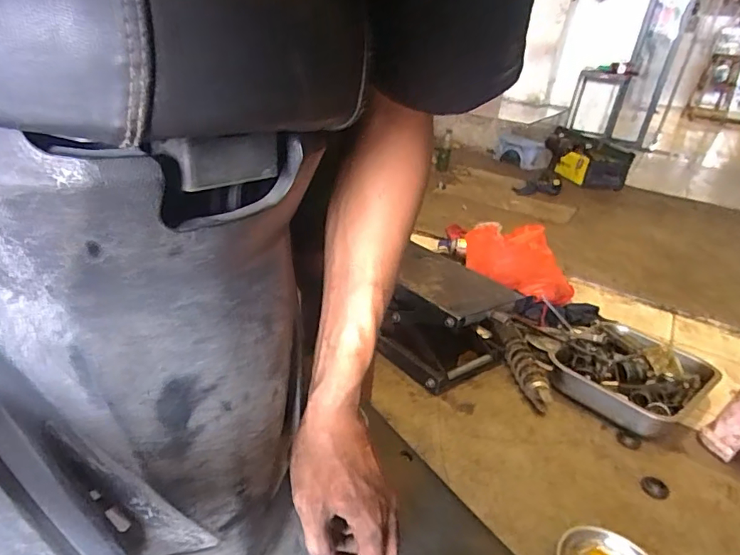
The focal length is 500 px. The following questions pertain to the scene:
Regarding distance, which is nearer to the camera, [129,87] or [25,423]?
[129,87]

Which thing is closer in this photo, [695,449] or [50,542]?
[50,542]

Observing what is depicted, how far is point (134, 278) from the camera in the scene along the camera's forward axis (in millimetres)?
221

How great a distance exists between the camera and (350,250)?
0.379 m

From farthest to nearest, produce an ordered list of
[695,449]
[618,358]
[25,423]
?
[618,358]
[695,449]
[25,423]

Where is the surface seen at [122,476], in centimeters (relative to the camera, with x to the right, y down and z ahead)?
(-13.6, 10.9, 26.1)

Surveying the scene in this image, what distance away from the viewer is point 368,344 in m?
0.367

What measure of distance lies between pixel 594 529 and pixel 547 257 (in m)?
0.843

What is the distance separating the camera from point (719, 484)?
2.997 feet

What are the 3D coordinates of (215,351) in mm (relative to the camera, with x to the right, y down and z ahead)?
(-87, 42, 274)

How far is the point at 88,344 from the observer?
0.750 ft

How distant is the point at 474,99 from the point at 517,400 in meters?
0.871

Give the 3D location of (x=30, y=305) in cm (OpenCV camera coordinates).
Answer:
(-15.6, 1.3, 21.5)

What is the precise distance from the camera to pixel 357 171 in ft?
1.245

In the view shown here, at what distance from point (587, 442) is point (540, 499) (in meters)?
0.175

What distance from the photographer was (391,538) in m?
0.369

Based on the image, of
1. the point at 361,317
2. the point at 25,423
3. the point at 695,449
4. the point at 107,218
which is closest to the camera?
the point at 107,218

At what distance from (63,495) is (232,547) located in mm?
116

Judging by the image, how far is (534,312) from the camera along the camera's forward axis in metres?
1.390

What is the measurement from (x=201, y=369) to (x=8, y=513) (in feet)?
0.413

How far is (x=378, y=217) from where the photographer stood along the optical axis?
0.372 meters

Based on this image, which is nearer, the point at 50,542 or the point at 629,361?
the point at 50,542

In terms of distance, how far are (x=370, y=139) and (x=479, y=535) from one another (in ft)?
1.129
